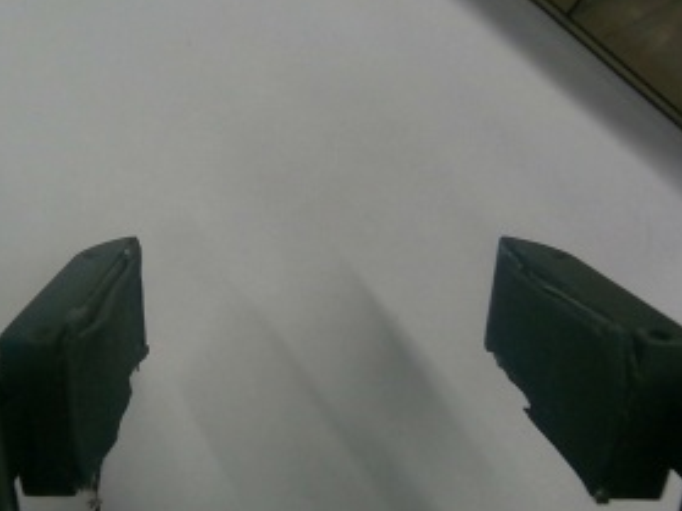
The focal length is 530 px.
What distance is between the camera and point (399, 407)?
0.13 meters

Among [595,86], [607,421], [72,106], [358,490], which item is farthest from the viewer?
[595,86]

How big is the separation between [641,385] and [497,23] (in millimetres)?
153

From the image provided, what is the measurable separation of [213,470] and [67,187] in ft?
0.26

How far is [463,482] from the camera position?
0.409 ft

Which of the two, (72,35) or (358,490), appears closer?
(358,490)

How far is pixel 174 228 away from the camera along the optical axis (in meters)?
0.13

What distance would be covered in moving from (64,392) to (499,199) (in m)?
0.13

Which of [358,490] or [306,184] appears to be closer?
[358,490]

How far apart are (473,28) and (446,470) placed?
14.1 cm

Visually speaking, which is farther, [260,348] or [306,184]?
[306,184]

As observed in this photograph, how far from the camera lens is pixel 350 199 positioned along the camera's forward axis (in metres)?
0.15

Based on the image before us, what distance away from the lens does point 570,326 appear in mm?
80

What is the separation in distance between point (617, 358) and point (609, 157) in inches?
4.67

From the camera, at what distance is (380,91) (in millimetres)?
166

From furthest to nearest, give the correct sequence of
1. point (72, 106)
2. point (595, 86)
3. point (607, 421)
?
point (595, 86)
point (72, 106)
point (607, 421)

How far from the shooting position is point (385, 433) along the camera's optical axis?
0.12 metres

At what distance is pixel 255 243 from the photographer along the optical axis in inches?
5.37

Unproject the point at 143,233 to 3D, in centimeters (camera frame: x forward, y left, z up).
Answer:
(13.0, 5.1, 0.6)

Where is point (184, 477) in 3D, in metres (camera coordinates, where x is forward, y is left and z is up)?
(0.111, 0.034, -0.048)

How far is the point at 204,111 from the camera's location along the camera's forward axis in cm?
14.9

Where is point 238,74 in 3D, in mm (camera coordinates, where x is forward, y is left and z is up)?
(157, 31, 55)

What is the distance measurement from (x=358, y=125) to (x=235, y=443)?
9.5 cm
